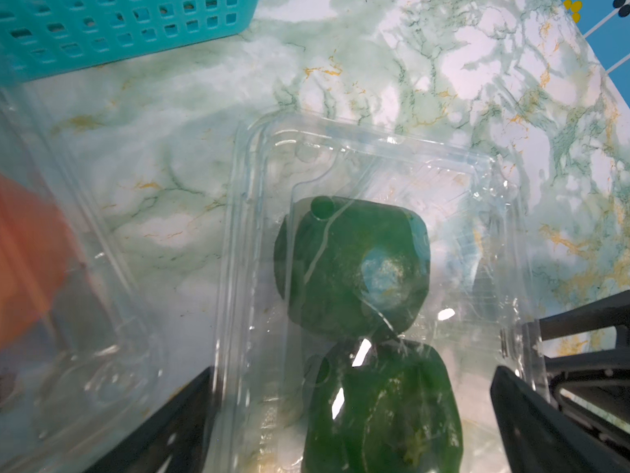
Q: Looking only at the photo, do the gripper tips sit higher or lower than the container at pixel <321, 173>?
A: Lower
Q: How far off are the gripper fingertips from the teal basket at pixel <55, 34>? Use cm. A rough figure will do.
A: 18 cm
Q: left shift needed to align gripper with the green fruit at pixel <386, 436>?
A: Nope
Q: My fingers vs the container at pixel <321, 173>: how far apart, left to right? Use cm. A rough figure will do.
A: Left: 2 cm
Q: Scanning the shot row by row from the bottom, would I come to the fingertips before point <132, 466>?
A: Nope
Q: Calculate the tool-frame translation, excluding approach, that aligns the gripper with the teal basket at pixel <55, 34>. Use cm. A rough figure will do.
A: Left: 12 cm, then up: 10 cm
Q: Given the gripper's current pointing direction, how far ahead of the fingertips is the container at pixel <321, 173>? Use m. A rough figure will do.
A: 0.11 m
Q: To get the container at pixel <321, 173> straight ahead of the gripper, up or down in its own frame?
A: Up
